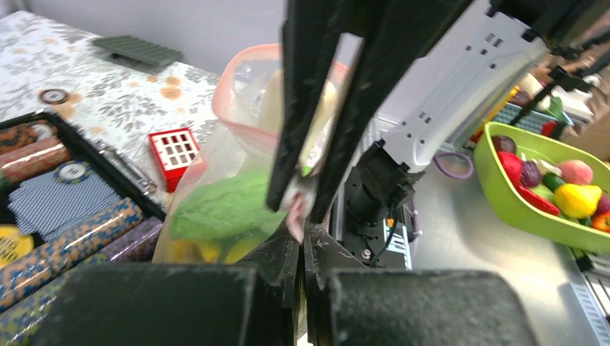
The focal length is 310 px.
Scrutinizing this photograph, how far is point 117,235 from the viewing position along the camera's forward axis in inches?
14.27

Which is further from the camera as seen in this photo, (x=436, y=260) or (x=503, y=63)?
(x=436, y=260)

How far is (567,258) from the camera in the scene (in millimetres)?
614

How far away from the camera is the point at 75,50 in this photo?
1.992 ft

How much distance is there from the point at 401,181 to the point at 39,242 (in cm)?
44.2

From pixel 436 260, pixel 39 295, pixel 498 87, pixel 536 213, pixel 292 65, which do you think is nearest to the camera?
pixel 292 65

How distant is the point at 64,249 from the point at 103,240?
3.6 cm

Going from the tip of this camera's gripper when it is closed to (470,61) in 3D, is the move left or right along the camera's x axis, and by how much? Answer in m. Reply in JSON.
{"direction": "right", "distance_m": 0.184}

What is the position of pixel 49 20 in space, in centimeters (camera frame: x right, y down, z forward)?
(-54.1, -32.7, 64.4)

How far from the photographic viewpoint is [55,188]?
1.263ft

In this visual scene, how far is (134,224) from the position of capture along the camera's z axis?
377 mm

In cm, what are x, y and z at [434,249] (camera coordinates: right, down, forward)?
(22.3, 12.6, 53.4)

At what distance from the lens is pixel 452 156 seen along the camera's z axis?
73.3cm

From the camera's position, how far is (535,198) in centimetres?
66.3

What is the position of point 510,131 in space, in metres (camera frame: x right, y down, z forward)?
(0.492, -0.108, 0.739)

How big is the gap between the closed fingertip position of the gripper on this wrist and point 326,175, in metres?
0.059

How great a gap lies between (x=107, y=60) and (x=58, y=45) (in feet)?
0.303

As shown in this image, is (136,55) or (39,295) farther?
(136,55)

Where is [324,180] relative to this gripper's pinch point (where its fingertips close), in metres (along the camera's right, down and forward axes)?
(0.008, -0.017, -0.054)

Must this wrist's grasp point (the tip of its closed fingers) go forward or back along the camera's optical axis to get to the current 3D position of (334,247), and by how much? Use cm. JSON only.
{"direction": "back", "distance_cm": 5.5}

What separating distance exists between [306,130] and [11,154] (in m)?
0.467

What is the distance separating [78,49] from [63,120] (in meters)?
0.260

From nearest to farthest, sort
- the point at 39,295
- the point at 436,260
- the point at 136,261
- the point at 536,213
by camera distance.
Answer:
the point at 39,295
the point at 136,261
the point at 436,260
the point at 536,213

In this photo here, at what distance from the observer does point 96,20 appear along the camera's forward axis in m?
0.670

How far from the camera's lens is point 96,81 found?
566 mm

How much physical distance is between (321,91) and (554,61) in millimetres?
943

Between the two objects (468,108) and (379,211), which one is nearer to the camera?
(468,108)
